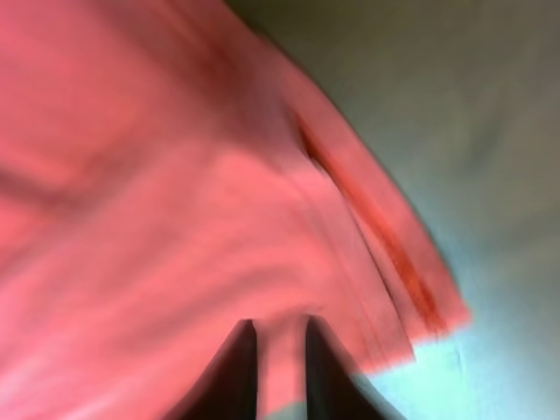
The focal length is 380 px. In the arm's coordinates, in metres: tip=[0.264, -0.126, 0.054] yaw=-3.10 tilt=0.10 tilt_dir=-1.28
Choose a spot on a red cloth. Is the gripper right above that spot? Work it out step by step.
Red cloth: at (155, 198)
Going straight down, the gripper lands at: (282, 241)
Offset right in the picture ≈ -0.050 m
Offset up in the picture ≈ 0.019 m
Picture right, in the arm's axes = (cos(yaw), sin(yaw)) = (cos(-3.10), sin(-3.10)) = (-0.999, -0.042)
Picture up, in the arm's axes = (-sin(yaw), cos(yaw)) = (0.042, -0.999)
Move = offset right × picture right + offset up × picture up = -0.050 × (-0.999, -0.042) + 0.019 × (0.042, -0.999) = (0.051, -0.017) m
New position = tip + move = (0.264, -0.126) + (0.051, -0.017) = (0.315, -0.143) m
Length of the move = √(0.051² + (-0.017)²) = 0.054 m
Lined up (within 0.02 m)? 0.054 ≥ 0.02, so no
